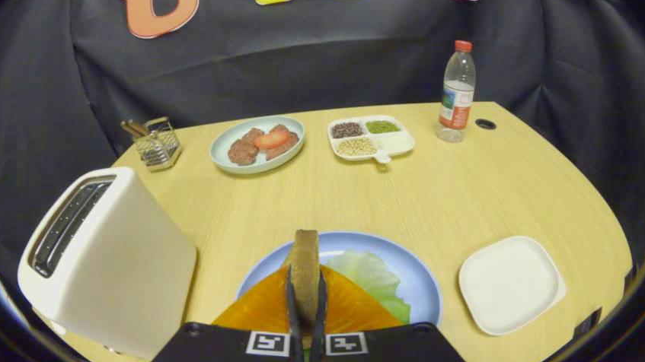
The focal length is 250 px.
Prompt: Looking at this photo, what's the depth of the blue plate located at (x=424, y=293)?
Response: 21.4 centimeters

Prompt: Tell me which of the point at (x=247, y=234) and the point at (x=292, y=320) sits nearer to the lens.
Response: the point at (x=292, y=320)

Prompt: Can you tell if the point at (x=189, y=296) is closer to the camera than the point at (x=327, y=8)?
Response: yes

